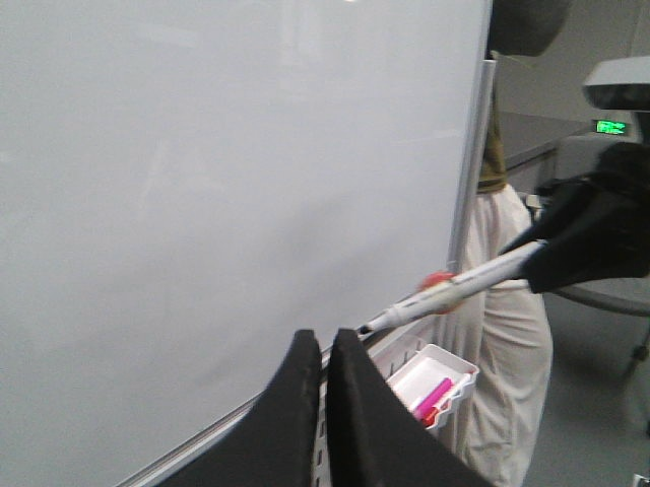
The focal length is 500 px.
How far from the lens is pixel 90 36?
257 mm

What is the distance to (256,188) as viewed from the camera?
1.245 feet

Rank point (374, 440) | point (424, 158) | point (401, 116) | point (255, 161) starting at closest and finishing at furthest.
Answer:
point (374, 440), point (255, 161), point (401, 116), point (424, 158)

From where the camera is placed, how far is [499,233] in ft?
2.60

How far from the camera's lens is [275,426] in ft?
0.24

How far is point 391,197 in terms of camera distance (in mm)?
556

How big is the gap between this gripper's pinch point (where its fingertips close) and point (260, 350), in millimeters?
332

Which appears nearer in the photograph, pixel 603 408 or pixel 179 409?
pixel 179 409

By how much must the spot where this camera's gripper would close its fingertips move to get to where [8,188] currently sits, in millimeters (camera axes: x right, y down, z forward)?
(-152, -50, 127)

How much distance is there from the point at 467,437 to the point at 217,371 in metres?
0.81

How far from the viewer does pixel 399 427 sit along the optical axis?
0.07 meters

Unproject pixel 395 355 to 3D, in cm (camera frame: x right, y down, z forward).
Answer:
(9.7, 18.4, 69.9)

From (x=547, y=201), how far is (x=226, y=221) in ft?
0.73

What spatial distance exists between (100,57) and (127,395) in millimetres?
212

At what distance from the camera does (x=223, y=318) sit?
0.39 meters

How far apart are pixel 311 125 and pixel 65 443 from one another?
0.928 feet

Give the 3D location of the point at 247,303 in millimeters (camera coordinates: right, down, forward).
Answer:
(-63, 65, 403)

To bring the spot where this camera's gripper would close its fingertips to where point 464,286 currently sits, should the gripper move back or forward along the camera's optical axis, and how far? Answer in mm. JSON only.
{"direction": "forward", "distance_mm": 186}

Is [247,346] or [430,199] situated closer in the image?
[247,346]

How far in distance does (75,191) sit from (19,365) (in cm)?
9.8

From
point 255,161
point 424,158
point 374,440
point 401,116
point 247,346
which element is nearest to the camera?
point 374,440

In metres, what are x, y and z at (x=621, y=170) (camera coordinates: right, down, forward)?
(0.184, -0.033, 0.315)

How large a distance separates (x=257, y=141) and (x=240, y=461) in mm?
320

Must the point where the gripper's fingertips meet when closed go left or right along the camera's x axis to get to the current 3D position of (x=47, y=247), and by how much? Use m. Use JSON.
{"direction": "left", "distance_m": 0.146}

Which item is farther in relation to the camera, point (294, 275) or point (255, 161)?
point (294, 275)

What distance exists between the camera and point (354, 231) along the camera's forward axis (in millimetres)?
512

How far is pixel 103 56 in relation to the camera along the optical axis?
264mm
